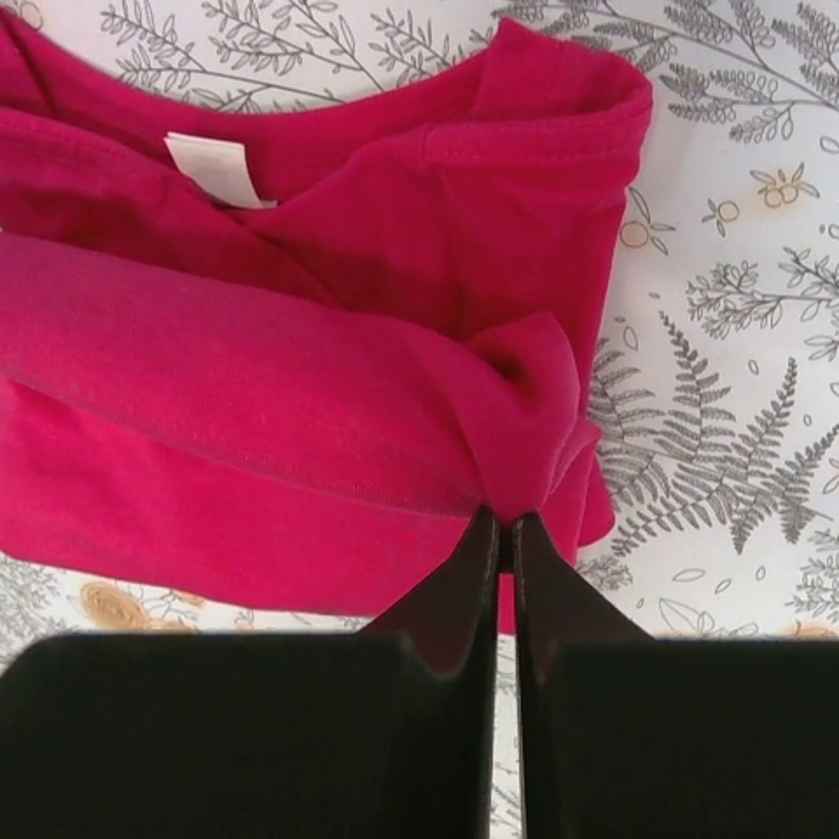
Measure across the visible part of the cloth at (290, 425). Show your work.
True size ≈ 17.4 cm
Edges: (284, 607), (301, 113)
Size in the image = √((301 − 284)² + (607 − 113)²) = 494 px
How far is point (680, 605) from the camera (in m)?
0.271
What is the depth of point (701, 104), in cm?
18.6
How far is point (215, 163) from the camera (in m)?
0.206
